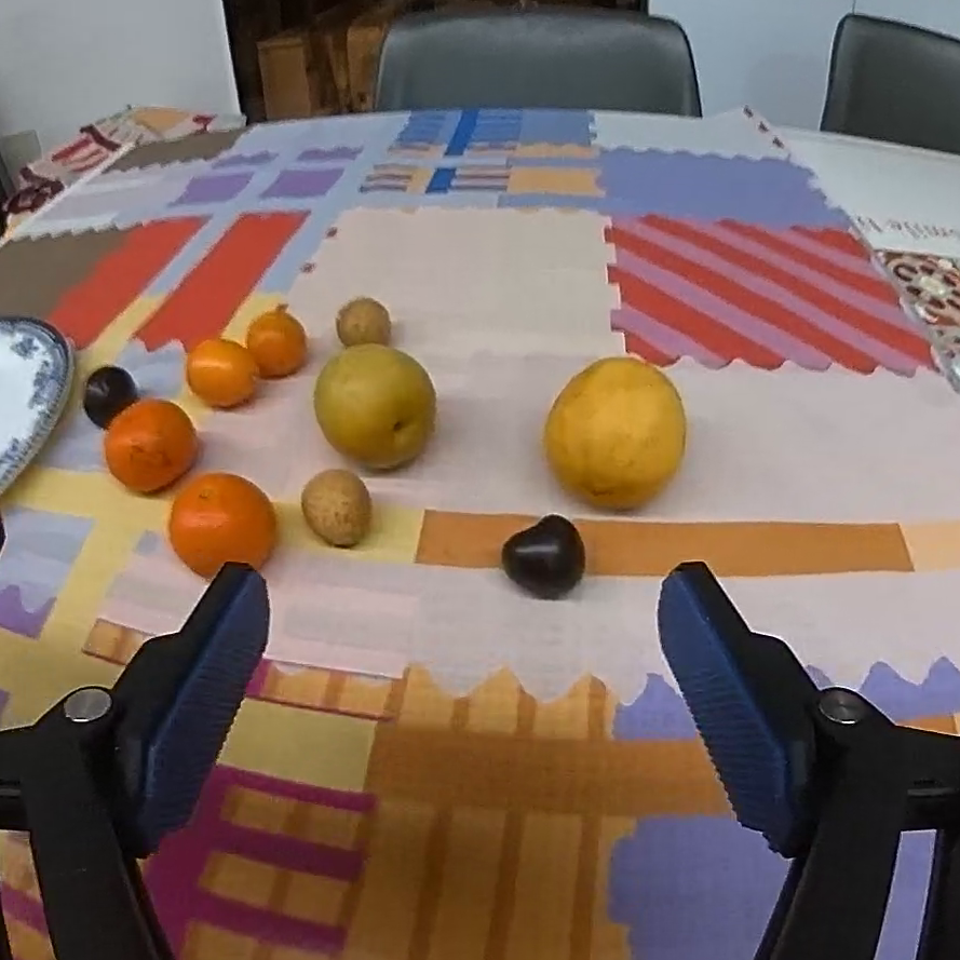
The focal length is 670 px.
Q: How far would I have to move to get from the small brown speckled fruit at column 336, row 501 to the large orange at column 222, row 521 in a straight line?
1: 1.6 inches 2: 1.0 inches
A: 1: 1.6 inches
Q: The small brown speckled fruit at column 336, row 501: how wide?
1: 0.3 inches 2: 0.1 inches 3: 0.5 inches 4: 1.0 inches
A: 4: 1.0 inches
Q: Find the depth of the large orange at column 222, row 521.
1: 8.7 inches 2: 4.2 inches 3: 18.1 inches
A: 1: 8.7 inches
